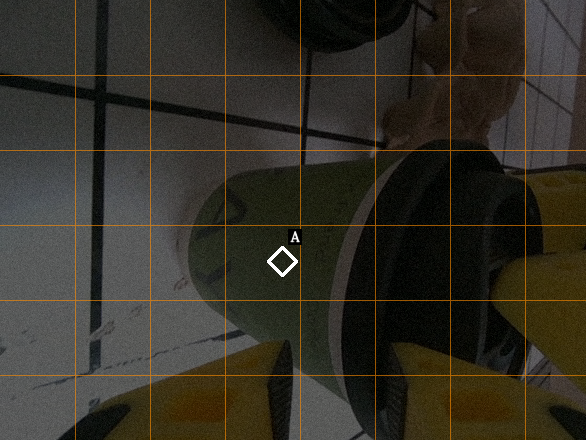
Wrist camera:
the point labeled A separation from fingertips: 1.3 inches
